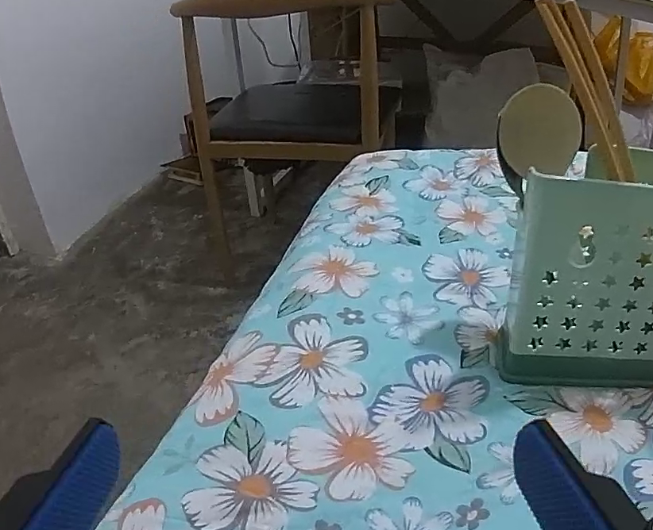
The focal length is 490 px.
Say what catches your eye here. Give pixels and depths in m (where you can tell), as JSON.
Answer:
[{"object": "green perforated utensil holder", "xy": [641, 283], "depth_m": 0.238}, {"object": "floral tablecloth", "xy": [351, 474], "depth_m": 0.240}, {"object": "wooden chair", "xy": [287, 77]}]

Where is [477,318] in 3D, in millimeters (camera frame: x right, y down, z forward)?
(109, 38, 340)

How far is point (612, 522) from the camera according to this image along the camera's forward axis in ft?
0.220

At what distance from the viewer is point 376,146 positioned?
89.1 centimetres

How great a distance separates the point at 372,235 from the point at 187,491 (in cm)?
26.4

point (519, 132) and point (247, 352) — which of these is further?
point (247, 352)

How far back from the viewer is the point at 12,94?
3.617 feet

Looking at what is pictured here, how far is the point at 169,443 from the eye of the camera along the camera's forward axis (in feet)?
0.883

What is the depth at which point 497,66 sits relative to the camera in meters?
1.428

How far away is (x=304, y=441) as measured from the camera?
0.840 feet

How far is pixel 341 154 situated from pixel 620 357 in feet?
2.363

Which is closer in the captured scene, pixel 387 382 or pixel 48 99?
pixel 387 382

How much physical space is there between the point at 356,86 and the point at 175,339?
73.6 centimetres

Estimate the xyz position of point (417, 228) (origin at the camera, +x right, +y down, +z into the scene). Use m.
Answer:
(0.081, -0.033, 0.431)

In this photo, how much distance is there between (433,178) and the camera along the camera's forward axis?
0.511 metres

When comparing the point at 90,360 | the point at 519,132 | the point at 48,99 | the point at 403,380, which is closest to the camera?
the point at 519,132

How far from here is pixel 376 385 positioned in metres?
0.289

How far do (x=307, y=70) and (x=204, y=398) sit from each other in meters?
1.291
